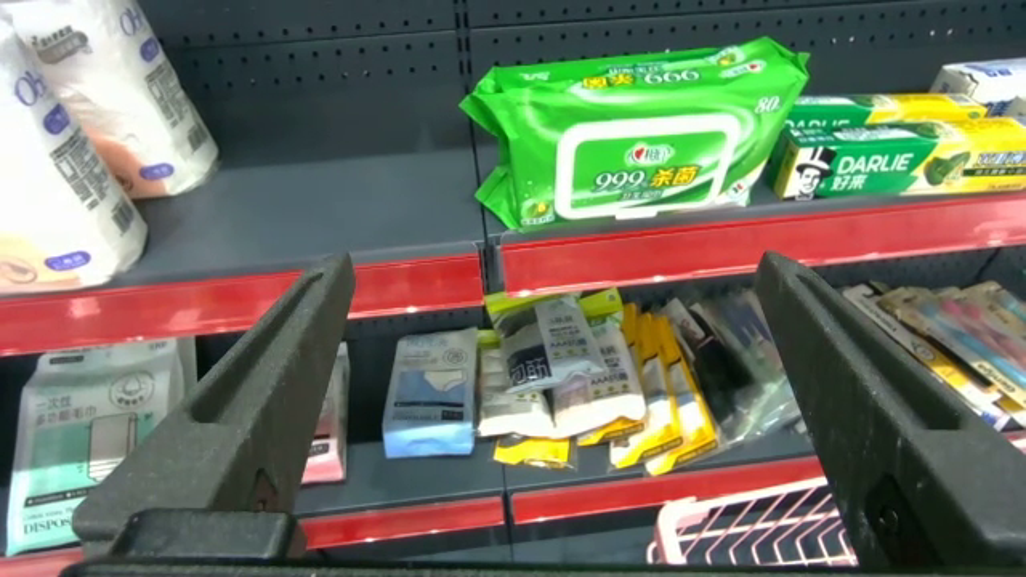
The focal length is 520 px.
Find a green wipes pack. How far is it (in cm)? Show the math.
Location: (635, 135)
Edges: (500, 150), (784, 119)
Size in the image = sqrt((784 - 500)^2 + (150 - 119)^2) = 286 px
Real size ≈ 18.8 cm
Depth = focal length * real size / size in the image = 520 * 18.8 / 286 = 34.2 cm
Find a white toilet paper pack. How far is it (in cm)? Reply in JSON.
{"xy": [101, 393], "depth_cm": 67.4}
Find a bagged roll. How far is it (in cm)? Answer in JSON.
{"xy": [105, 64], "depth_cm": 36.4}
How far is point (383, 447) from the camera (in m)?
0.745
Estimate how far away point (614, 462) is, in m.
0.743
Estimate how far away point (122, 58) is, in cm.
37.0
